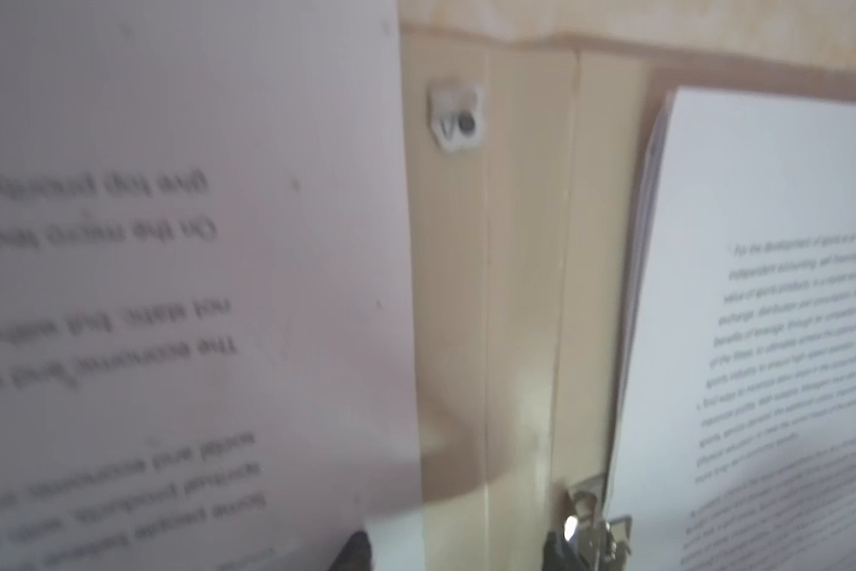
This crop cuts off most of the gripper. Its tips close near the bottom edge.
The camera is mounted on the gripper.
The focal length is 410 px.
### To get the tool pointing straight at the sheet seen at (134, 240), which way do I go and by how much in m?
0.050 meters left / 0.069 meters up

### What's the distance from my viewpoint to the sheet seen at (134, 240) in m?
approximately 0.066 meters

